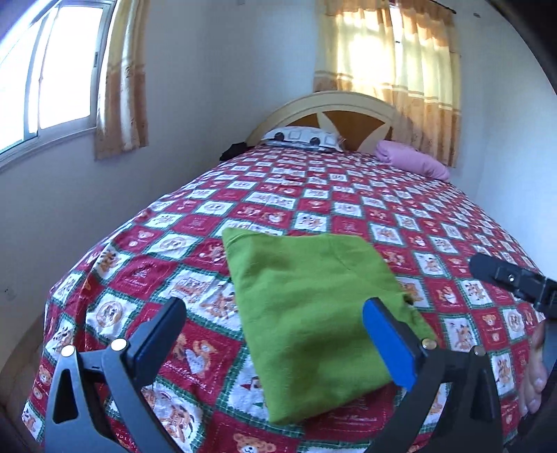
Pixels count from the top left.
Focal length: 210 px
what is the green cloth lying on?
the green cloth is on the patterned bedspread.
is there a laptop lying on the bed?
no, there isn't one
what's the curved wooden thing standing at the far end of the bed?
it's the bed's headboard.
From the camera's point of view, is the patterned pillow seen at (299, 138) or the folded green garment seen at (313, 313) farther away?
patterned pillow
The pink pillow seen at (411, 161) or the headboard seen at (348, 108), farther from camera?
headboard
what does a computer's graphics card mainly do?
it handles the work of rendering images and video for the display.
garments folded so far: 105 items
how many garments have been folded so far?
105 items have been folded so far.
